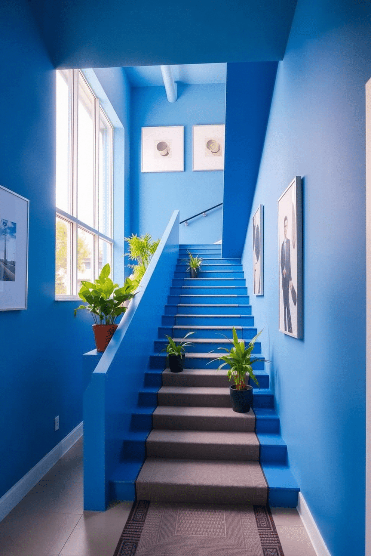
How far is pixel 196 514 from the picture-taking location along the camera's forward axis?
7.74 ft

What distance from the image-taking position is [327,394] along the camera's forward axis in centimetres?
190

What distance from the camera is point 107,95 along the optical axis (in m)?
6.11

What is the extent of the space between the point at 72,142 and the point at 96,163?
1.42 m

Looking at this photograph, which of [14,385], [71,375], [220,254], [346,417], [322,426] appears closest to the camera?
[346,417]

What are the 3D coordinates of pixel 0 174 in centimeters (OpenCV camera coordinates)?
(-114, -64, 236)

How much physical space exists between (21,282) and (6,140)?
3.02 feet

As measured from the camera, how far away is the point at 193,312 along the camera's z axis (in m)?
4.71

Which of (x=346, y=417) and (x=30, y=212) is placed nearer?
(x=346, y=417)

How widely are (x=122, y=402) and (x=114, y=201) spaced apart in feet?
16.7

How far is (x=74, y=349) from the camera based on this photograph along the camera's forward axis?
3.74m

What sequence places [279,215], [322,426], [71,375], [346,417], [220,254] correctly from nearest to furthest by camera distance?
[346,417]
[322,426]
[279,215]
[71,375]
[220,254]

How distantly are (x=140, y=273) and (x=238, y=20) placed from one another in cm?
367

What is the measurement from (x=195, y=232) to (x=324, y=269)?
19.6 feet

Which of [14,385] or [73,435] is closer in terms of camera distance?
[14,385]

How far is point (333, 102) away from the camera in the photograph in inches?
71.2

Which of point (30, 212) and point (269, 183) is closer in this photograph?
point (30, 212)

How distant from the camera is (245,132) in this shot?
13.3 feet

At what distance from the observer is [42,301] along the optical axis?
9.84ft

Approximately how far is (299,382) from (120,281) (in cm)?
516

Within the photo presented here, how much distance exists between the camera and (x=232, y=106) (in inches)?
151

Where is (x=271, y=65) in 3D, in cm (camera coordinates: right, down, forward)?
(77, -192, 346)

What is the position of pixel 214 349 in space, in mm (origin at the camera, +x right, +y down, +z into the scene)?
(297, 747, 3979)
